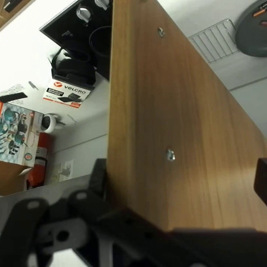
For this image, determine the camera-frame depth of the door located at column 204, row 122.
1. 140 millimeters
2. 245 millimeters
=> 2
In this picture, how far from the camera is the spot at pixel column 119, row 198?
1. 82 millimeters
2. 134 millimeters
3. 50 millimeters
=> 2
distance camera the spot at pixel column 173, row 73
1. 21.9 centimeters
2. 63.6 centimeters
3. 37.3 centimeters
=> 1
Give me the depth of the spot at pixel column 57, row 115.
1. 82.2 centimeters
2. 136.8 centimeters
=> 2
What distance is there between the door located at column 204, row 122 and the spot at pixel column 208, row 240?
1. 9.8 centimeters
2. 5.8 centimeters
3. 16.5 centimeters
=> 3
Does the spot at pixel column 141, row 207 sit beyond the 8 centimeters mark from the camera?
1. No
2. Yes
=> 2
